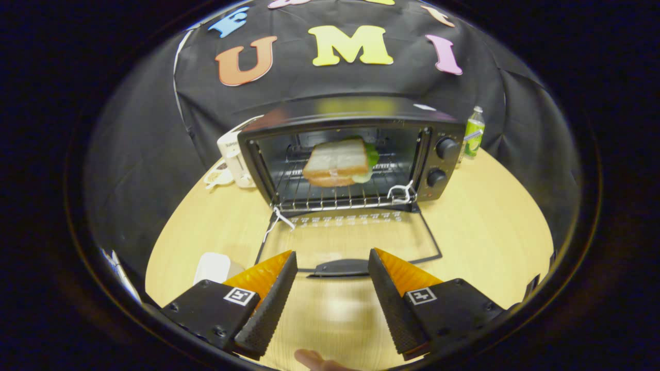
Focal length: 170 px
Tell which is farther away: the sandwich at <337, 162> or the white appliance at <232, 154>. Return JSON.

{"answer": "white appliance"}

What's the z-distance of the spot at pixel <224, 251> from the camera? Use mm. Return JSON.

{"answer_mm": 239}

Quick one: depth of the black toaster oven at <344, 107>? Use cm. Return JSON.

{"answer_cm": 22.7}

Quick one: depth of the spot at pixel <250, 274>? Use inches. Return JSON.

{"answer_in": 3.7}

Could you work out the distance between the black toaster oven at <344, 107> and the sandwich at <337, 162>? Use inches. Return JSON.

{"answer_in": 4.0}

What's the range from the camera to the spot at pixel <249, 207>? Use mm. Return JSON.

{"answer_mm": 329}

